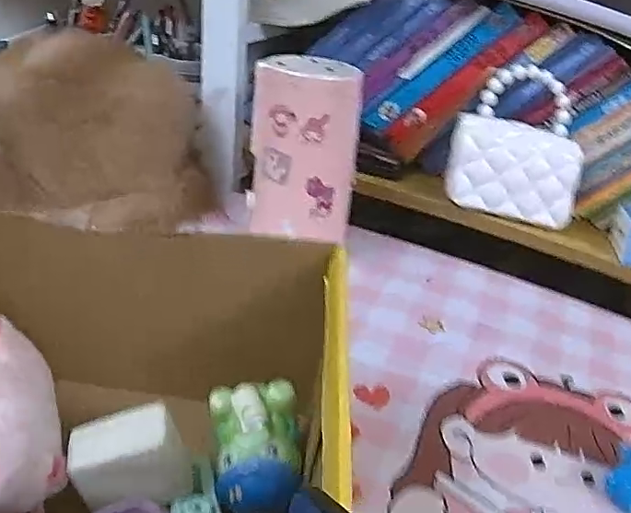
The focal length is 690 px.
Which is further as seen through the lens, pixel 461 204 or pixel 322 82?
pixel 461 204

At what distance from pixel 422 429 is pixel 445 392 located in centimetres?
4.7

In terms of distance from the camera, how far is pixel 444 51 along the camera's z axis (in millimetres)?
665

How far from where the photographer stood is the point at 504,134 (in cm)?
61.3

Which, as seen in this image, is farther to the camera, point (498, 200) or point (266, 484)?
point (498, 200)

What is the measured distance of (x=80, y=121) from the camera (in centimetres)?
57.6

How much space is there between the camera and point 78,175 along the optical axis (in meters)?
0.57

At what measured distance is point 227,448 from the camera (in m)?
0.33

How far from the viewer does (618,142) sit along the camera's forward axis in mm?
630

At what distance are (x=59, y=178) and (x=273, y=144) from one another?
0.605ft

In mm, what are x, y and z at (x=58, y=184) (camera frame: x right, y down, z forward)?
(-216, -65, 557)

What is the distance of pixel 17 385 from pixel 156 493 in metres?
0.09

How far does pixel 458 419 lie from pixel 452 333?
102mm

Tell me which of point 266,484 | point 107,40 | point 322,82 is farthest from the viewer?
point 107,40

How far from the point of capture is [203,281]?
1.218 ft

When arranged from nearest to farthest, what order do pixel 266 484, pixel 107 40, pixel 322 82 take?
pixel 266 484
pixel 322 82
pixel 107 40

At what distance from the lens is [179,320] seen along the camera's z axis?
38.1 cm

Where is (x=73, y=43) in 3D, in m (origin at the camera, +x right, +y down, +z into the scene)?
(-0.224, -0.212, 0.618)

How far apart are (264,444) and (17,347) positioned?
0.13 metres

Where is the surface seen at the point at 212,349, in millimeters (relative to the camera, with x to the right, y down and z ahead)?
(-59, 53, 388)

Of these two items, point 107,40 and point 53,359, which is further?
point 107,40

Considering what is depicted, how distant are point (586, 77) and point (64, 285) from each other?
51.9 centimetres

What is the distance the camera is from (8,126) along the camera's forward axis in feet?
1.73
